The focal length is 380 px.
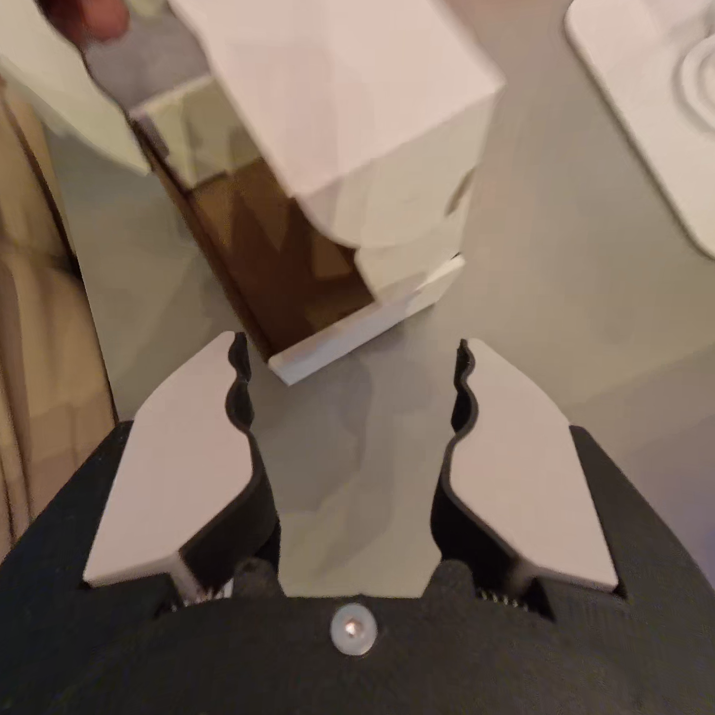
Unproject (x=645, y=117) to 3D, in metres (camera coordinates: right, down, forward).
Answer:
(0.196, -0.163, 0.267)

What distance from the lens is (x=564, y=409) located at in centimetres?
22.6

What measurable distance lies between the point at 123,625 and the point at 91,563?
0.042 ft

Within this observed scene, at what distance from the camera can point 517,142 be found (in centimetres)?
26.4

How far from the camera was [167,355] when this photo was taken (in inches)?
8.87

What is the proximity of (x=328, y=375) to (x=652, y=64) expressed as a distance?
0.316 metres

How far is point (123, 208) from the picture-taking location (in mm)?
245

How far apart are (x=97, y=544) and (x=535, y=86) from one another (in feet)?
1.146

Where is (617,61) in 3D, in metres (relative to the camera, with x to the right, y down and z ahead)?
(0.182, -0.208, 0.276)

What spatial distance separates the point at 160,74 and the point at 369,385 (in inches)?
10.22

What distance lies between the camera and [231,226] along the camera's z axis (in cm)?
24.3

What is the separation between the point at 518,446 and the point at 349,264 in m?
0.180

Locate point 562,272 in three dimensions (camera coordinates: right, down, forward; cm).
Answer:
(12.9, -5.4, 24.5)

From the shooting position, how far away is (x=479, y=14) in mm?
286

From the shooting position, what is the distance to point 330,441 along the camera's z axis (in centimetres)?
21.8

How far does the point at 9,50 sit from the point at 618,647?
23.9 centimetres

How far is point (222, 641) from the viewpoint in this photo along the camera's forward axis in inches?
1.83

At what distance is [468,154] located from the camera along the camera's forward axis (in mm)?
97
